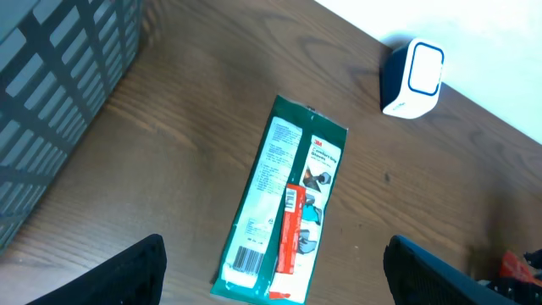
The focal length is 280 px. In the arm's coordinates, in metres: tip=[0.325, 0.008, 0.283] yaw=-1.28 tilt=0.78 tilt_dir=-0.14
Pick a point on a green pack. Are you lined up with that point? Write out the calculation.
Green pack: at (301, 144)
Where the gripper would land, going straight down: (185, 226)
Error right in the image ≈ 0.162 m
Error up in the image ≈ 0.127 m
Image right, in the arm's axes = (cos(yaw), sin(yaw)) = (cos(-1.28), sin(-1.28)) = (0.287, -0.958)
Image up, in the arm's axes = (-sin(yaw), cos(yaw)) = (0.958, 0.287)
Move = error right × image right + error up × image up = 0.162 × (0.287, -0.958) + 0.127 × (0.958, 0.287) = (0.168, -0.119) m
New position = tip + move = (0.325, 0.008) + (0.168, -0.119) = (0.493, -0.111) m
Length of the move = √(0.168² + (-0.119)²) = 0.206 m
Lined up (within 0.02 m)? 0.206 ≥ 0.02, so no
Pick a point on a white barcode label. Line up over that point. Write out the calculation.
White barcode label: at (249, 257)
Where the gripper would land, going straight down: (185, 226)
Error right in the image ≈ 0.083 m
Error up in the image ≈ -0.040 m
Image right, in the arm's axes = (cos(yaw), sin(yaw)) = (cos(-1.28), sin(-1.28)) = (0.287, -0.958)
Image up, in the arm's axes = (-sin(yaw), cos(yaw)) = (0.958, 0.287)
Move = error right × image right + error up × image up = 0.083 × (0.287, -0.958) + (-0.040) × (0.958, 0.287) = (-0.014, -0.091) m
New position = tip + move = (0.325, 0.008) + (-0.014, -0.091) = (0.311, -0.083) m
Length of the move = √((-0.014)² + (-0.091)²) = 0.092 m
Lined up to begin with (within 0.02 m)? 0.092 ≥ 0.02, so no
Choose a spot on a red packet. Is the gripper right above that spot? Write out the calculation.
Red packet: at (294, 199)
Where the gripper would land, going straight down: (185, 226)
Error right in the image ≈ 0.148 m
Error up in the image ≈ 0.040 m
Image right, in the arm's axes = (cos(yaw), sin(yaw)) = (cos(-1.28), sin(-1.28)) = (0.287, -0.958)
Image up, in the arm's axes = (-sin(yaw), cos(yaw)) = (0.958, 0.287)
Move = error right × image right + error up × image up = 0.148 × (0.287, -0.958) + 0.040 × (0.958, 0.287) = (0.081, -0.130) m
New position = tip + move = (0.325, 0.008) + (0.081, -0.130) = (0.406, -0.122) m
Length of the move = √(0.081² + (-0.130)²) = 0.153 m
Lined up (within 0.02 m)? 0.153 ≥ 0.02, so no
